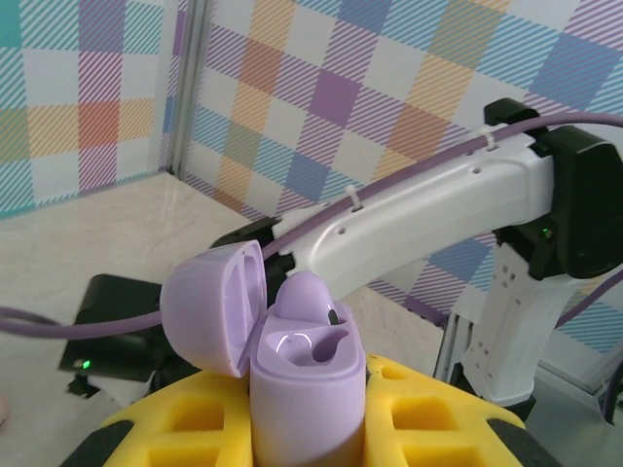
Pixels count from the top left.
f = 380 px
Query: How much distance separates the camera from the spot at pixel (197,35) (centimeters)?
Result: I'd estimate 80.0cm.
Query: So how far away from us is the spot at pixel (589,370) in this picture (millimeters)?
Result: Approximately 713mm.
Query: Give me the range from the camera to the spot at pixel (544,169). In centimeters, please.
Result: The spot at pixel (544,169) sits about 23.3cm away.
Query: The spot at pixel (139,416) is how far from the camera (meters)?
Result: I'd estimate 0.063m.
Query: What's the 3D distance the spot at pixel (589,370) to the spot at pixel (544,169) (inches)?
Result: Approximately 26.9in.
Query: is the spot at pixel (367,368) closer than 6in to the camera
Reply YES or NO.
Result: YES.
